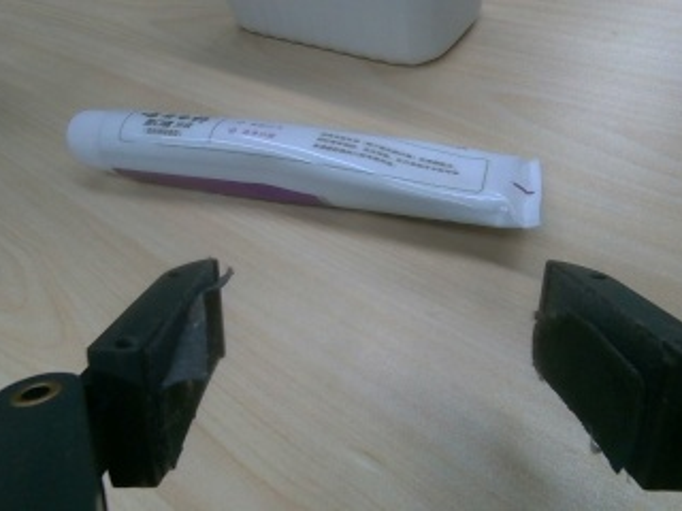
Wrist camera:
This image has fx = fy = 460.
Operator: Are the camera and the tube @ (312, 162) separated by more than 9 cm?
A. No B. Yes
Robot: B
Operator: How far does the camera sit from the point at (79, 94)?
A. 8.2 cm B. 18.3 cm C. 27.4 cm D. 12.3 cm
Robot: C
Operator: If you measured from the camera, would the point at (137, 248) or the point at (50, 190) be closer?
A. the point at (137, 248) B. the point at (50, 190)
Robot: A
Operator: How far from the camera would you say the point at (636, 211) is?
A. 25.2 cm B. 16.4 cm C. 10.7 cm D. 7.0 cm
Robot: B
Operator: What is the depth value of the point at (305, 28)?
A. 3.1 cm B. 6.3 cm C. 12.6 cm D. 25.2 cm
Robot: D
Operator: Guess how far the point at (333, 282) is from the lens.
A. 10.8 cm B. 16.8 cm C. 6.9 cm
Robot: B
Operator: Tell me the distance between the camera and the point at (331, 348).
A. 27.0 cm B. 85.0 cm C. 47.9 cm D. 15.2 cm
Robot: D
